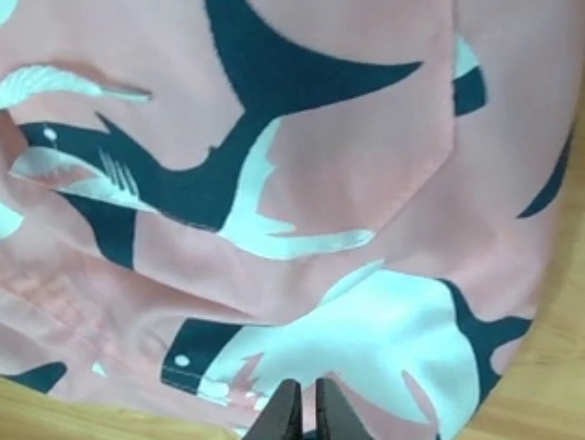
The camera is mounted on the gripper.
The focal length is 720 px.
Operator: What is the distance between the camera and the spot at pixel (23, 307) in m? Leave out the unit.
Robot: 0.248
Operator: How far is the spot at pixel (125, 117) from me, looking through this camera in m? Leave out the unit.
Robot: 0.176
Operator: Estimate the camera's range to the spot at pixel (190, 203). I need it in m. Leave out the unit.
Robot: 0.180
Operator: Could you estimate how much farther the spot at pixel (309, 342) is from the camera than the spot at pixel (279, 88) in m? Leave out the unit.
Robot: 0.060
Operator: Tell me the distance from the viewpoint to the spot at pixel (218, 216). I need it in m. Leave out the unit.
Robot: 0.176
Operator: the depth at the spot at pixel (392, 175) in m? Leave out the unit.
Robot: 0.158
